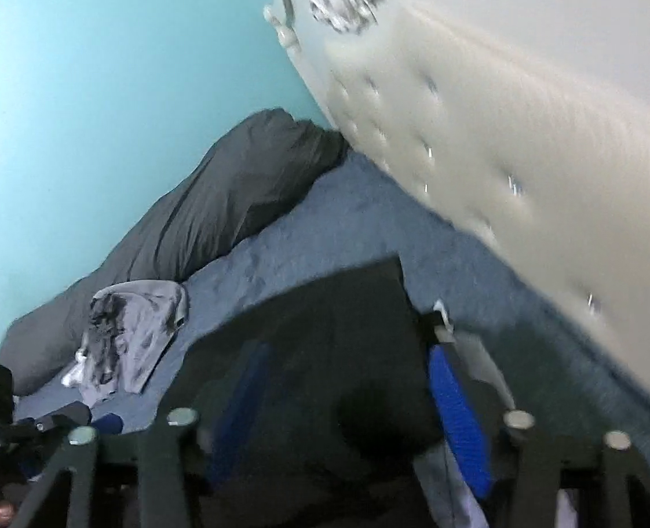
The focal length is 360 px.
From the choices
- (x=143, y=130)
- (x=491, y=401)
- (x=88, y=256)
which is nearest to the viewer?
(x=491, y=401)

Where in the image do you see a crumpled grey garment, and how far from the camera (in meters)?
(131, 330), 0.953 meters

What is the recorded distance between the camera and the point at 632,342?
219mm

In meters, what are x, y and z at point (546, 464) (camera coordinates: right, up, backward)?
(0.046, -0.043, -0.056)

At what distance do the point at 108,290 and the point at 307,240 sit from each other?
0.713 metres

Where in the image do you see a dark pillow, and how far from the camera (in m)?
(212, 219), 0.994 m

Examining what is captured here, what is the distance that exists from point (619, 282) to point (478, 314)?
19.6cm

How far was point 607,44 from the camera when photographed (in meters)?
0.124

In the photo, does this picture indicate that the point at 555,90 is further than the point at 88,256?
No

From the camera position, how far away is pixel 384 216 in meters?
0.710

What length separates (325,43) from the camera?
2.096 feet

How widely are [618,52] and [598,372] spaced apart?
26.8cm

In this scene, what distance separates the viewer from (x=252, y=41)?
105.0cm

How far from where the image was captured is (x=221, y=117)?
1.155m

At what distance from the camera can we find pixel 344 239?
74.0 cm

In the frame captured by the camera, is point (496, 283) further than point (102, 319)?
No

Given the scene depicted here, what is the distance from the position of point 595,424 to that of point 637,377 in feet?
0.216

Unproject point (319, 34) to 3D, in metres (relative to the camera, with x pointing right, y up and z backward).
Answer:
(-0.019, 0.482, -0.638)

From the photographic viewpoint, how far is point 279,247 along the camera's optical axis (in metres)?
0.898
